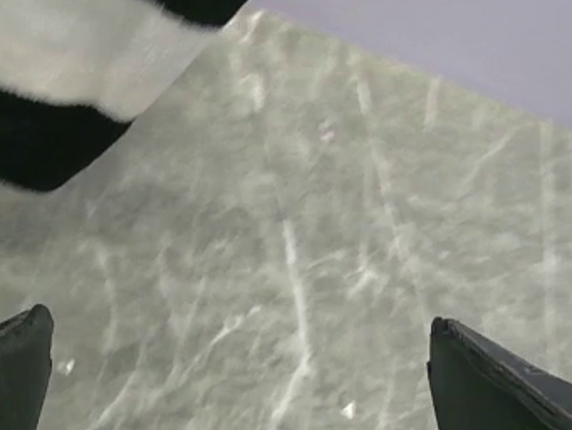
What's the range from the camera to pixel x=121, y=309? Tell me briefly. Around 34.8 centimeters.
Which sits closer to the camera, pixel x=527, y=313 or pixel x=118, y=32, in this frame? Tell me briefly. Pixel x=118, y=32 is closest.
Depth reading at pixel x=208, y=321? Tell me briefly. 37.4 centimeters.
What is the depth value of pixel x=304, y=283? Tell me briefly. It's roughly 42.2 centimeters from the lens.
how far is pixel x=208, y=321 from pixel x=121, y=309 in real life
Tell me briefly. 5.2 centimeters
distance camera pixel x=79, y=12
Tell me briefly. 20.0 centimeters.
